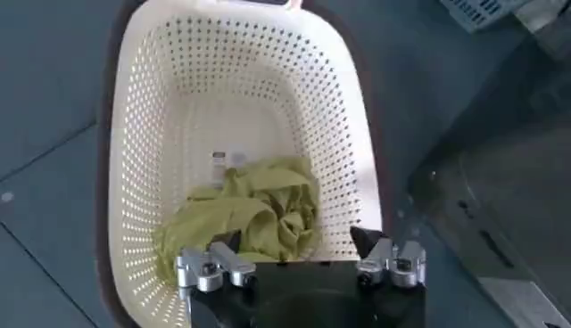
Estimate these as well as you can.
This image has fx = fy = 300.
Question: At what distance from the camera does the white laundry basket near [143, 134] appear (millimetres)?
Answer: 405 millimetres

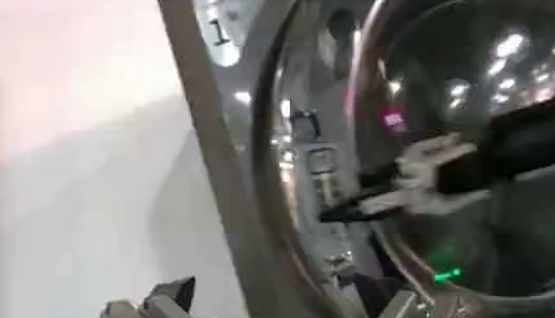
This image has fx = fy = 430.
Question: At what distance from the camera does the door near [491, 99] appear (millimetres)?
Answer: 518 millimetres

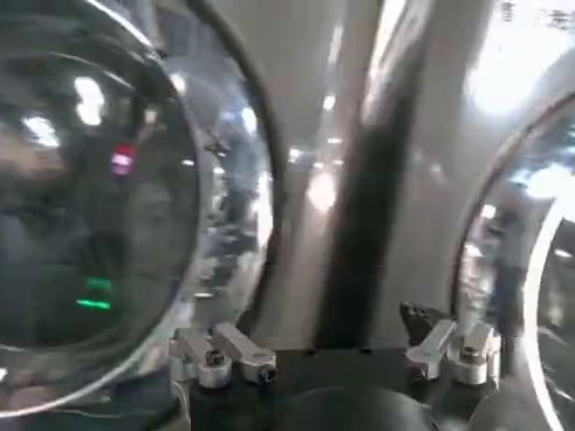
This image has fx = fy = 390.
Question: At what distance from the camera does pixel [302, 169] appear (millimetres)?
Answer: 398 millimetres

